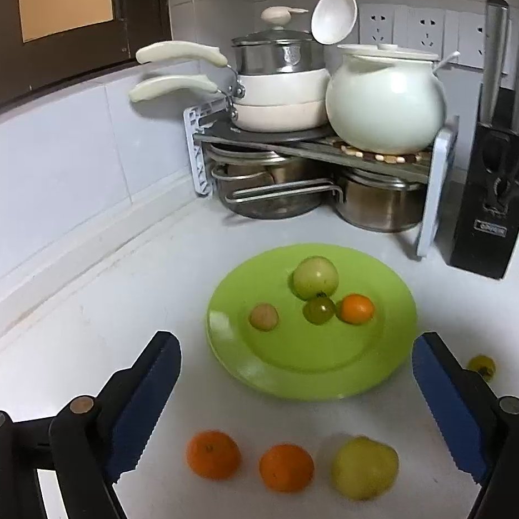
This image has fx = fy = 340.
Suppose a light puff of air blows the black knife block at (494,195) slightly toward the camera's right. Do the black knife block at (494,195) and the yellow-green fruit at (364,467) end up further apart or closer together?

further apart

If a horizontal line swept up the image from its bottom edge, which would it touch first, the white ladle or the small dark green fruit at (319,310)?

the small dark green fruit

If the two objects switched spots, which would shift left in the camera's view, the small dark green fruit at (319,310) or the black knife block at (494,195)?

the black knife block

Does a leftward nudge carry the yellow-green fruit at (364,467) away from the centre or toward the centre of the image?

toward the centre

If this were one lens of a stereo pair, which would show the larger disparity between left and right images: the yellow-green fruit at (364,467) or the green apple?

the yellow-green fruit

